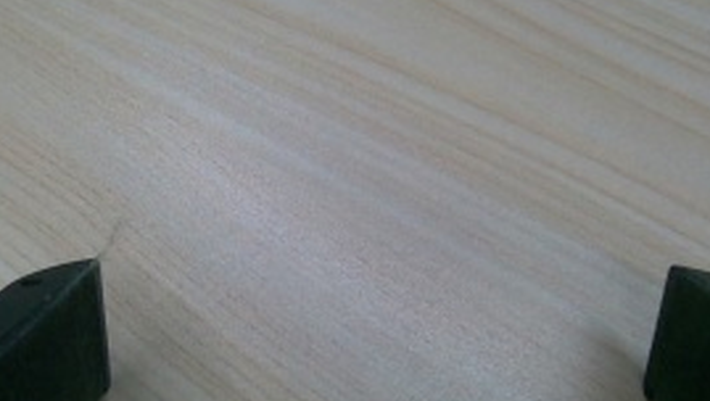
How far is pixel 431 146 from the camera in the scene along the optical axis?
0.123 meters

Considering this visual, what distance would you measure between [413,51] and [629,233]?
0.061 metres

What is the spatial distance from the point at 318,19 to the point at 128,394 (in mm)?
94

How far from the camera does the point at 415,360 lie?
0.098 meters

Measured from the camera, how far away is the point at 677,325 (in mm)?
80

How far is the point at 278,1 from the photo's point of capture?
0.143 meters

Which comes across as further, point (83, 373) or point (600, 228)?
point (600, 228)

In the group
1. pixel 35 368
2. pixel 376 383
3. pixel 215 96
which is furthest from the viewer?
pixel 215 96

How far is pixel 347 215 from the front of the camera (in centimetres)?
11.3

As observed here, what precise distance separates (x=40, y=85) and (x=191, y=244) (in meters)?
0.055

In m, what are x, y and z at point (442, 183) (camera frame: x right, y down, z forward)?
(0.017, -0.003, 0.118)

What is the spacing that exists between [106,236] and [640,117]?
0.375ft

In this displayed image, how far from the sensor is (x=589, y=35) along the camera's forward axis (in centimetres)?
14.2

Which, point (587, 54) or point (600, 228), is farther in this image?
point (587, 54)

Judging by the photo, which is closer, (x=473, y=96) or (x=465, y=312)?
(x=465, y=312)

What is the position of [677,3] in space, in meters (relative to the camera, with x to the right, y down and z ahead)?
(0.079, -0.048, 0.150)

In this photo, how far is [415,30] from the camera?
0.460ft

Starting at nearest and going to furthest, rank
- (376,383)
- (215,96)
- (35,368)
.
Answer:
(35,368) < (376,383) < (215,96)

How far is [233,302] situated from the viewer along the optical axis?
0.102m

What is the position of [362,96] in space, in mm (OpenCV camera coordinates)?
(2, -23, 129)

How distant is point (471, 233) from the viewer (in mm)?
112

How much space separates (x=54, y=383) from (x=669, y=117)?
5.08 inches

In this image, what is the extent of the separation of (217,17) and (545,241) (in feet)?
0.298
